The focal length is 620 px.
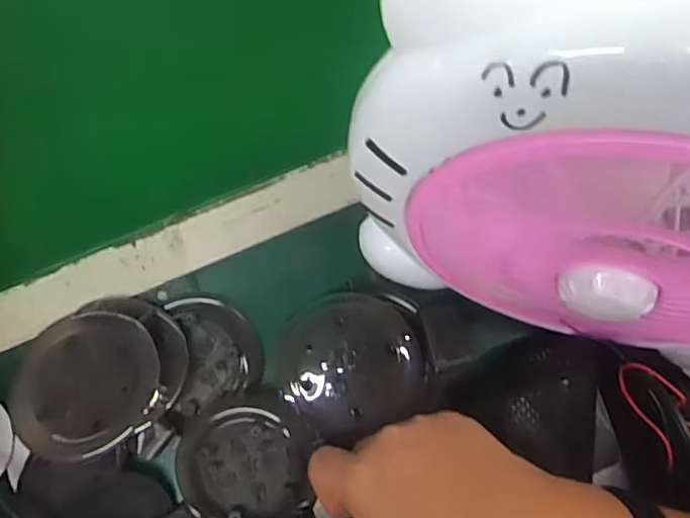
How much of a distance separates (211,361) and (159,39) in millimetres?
276

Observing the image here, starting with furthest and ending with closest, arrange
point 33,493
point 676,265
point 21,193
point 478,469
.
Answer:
1. point 21,193
2. point 33,493
3. point 478,469
4. point 676,265

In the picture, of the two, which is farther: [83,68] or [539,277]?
[83,68]

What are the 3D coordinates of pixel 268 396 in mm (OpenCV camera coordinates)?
(-50, 89, 404)

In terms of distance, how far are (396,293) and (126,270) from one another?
0.185m

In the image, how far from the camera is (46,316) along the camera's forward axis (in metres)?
0.423

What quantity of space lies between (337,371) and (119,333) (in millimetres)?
135

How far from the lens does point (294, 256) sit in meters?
0.422

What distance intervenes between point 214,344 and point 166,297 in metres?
0.046

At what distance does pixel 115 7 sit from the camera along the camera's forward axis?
1.665 ft

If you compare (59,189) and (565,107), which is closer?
(565,107)

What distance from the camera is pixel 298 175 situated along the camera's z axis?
43.3cm

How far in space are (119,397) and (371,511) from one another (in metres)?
0.160

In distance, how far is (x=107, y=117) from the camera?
504 millimetres

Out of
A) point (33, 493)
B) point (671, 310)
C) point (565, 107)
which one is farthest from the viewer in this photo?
point (33, 493)

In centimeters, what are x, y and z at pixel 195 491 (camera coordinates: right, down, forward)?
(-9.4, 14.5, 39.0)

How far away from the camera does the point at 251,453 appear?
38.6cm

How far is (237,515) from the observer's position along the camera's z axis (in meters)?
0.386

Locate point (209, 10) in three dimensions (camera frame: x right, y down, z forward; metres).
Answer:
(-0.112, -0.205, 0.515)

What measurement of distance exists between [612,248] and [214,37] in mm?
383

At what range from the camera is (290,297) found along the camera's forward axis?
1.386 ft

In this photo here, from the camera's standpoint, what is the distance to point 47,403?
14.55 inches

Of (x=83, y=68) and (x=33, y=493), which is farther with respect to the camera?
(x=83, y=68)
